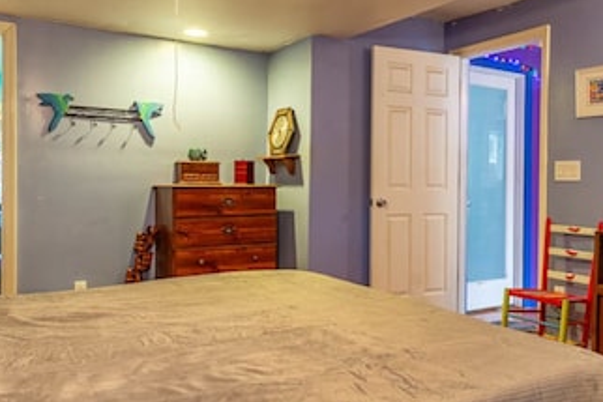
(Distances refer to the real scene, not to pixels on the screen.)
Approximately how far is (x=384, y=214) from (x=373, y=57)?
1.15m

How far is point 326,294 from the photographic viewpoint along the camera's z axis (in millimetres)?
1940

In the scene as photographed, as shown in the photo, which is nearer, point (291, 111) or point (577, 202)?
point (577, 202)

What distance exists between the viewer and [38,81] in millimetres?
3588

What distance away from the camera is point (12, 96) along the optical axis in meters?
3.51

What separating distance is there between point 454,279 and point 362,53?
6.19 feet

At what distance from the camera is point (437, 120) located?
4102 millimetres

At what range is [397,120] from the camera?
3965mm

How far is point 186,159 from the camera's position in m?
4.07

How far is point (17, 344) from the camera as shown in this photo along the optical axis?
1.46 meters

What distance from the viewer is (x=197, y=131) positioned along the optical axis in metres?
4.08

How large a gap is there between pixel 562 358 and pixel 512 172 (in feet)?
12.7

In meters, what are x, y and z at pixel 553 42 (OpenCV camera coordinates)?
(1.67, -1.06, 3.43)

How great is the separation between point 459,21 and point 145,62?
2.42 meters

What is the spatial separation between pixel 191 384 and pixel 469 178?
4040 millimetres

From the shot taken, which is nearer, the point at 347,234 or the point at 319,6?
the point at 319,6

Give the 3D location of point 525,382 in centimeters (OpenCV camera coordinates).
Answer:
(47, 37, 111)

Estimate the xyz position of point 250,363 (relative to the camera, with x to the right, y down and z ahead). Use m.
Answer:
(-0.11, 0.37, 1.26)

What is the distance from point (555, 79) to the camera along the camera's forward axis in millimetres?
3433

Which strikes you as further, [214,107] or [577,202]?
[214,107]

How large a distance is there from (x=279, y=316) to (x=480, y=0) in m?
3.00
